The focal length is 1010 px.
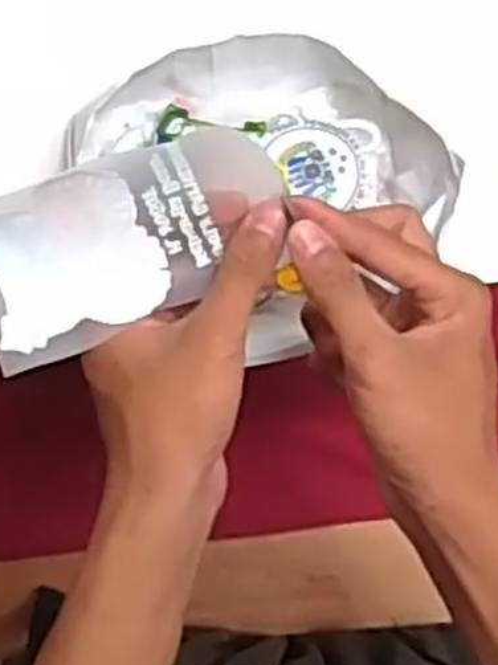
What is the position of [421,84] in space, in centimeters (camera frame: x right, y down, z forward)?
(9.7, -14.2, 58.4)

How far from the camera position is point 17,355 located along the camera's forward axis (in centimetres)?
41.6

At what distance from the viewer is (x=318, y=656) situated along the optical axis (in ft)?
2.224

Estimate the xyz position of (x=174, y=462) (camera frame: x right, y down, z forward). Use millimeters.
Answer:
(-30, 51, 400)

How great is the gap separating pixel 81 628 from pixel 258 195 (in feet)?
0.617

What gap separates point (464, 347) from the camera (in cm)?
41.6

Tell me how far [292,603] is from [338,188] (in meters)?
0.337

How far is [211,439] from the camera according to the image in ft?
1.327

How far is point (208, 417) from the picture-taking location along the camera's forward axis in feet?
1.328

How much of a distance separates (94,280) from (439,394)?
0.481ft

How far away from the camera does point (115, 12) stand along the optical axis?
573 millimetres

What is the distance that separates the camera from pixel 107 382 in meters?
0.412

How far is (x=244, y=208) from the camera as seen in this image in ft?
1.388

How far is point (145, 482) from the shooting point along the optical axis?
0.399 meters

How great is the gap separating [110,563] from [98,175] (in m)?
0.153

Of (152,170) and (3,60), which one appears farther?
(3,60)

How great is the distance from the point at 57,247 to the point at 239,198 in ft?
0.260

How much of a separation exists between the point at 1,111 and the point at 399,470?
0.314 m

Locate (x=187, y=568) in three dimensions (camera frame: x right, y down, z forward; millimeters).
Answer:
(-26, 96, 416)
